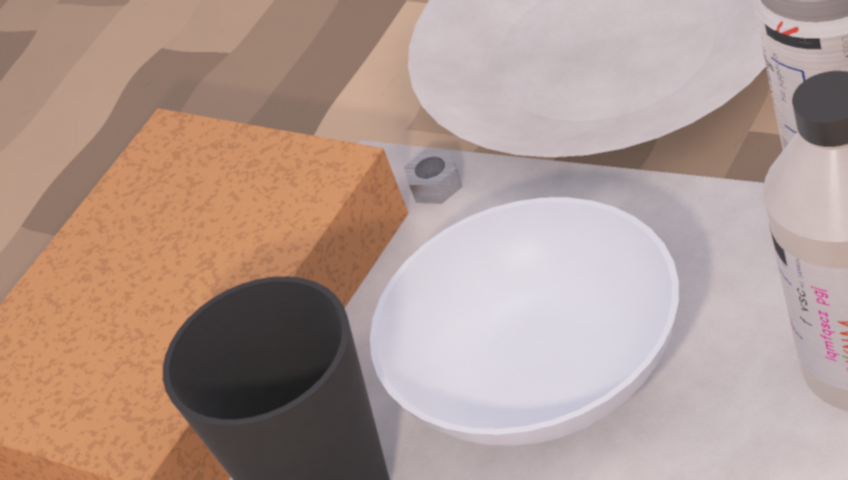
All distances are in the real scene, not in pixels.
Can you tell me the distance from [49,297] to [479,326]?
8.44 inches

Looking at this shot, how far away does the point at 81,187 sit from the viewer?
1.117m

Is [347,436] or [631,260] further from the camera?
[631,260]

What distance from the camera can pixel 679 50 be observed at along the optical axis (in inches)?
41.48

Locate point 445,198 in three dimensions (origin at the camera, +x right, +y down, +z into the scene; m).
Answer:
(0.011, -0.021, 1.024)

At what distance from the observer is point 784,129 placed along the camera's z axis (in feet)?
3.005

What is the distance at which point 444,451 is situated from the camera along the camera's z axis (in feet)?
2.974

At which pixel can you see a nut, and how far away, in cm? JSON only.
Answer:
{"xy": [429, 169], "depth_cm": 103.8}

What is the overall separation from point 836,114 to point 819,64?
10.5 cm

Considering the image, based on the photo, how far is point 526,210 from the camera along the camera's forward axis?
3.109ft

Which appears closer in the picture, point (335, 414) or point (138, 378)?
point (335, 414)

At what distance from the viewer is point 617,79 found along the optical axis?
1051 mm

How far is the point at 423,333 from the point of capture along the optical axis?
3.076 feet

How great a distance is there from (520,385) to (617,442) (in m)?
0.058

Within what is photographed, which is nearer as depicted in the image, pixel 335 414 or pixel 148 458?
pixel 335 414

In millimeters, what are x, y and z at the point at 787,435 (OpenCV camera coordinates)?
(157, 85, 860)

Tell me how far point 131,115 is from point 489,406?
34.5 cm

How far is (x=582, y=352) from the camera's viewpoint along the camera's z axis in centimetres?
92.1
